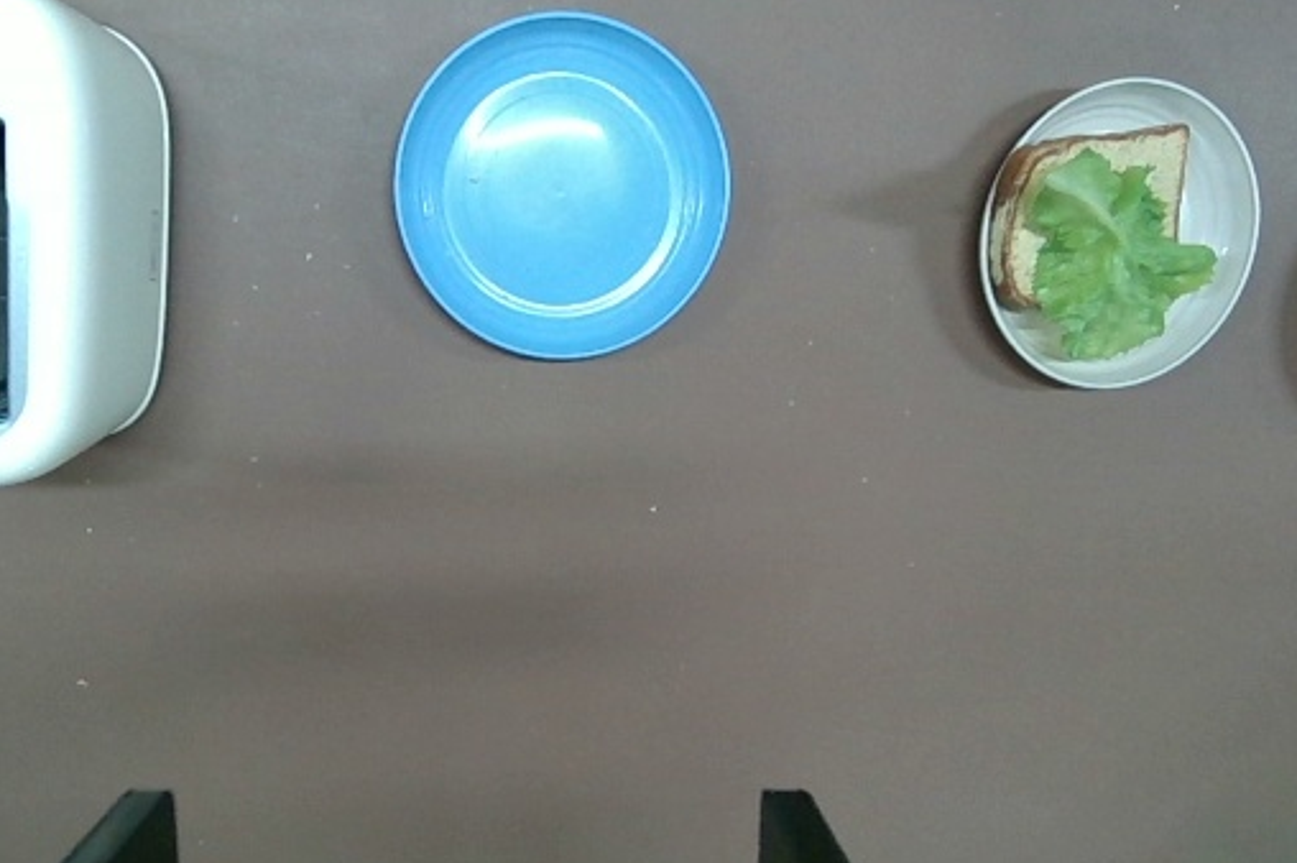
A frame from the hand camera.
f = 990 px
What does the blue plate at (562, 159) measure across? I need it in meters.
approx. 0.198 meters

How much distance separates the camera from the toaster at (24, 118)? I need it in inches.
approx. 16.1 inches

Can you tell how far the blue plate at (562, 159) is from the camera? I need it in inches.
approx. 23.3 inches

